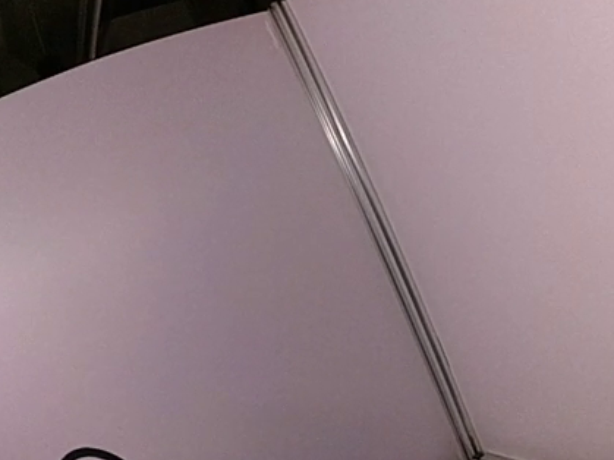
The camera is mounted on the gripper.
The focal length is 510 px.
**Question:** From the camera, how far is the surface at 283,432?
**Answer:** 779 mm.

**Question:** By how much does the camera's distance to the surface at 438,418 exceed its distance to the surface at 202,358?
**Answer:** 152 mm.

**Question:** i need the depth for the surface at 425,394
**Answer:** 901 mm.

